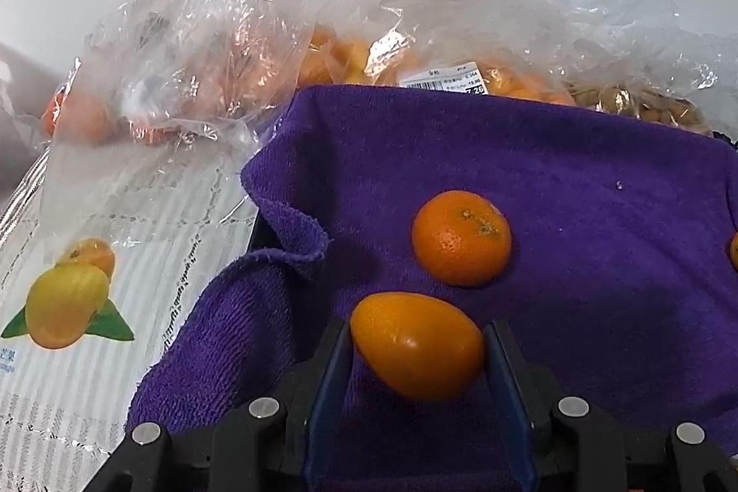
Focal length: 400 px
Would cropping away the right half of this picture keep the part of the purple terry towel located at 588,193 in view?

no

Suppose you tipped the photo onto its side so its top edge faced right. Which of the round dimpled mandarin located at 461,237 or the oval orange kumquat-like fruit located at 417,345 would sit nearer the right edge?

the round dimpled mandarin

